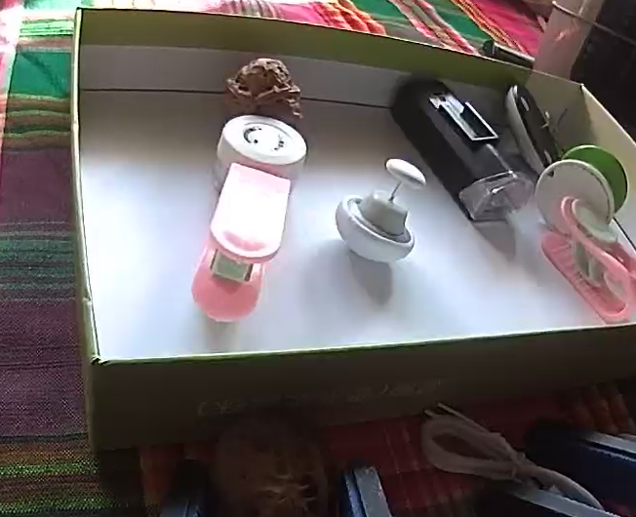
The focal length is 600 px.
the surface at <515, 12> or the surface at <492, 338> in front: surface at <492, 338>
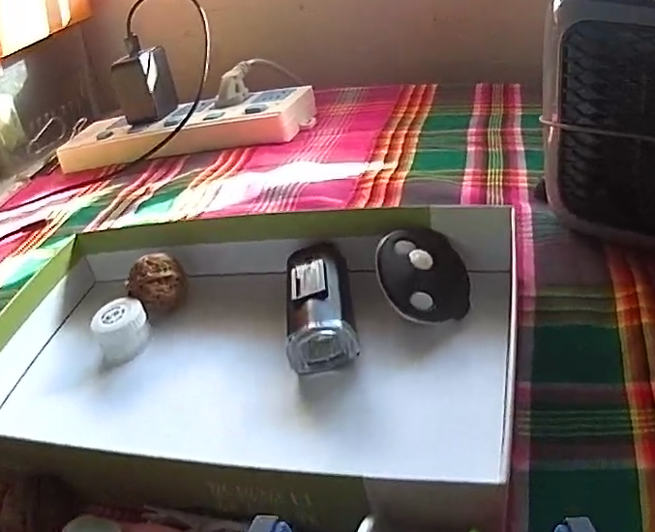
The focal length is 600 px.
the surface at <130, 495> or the surface at <526, 173> in front: surface at <130, 495>
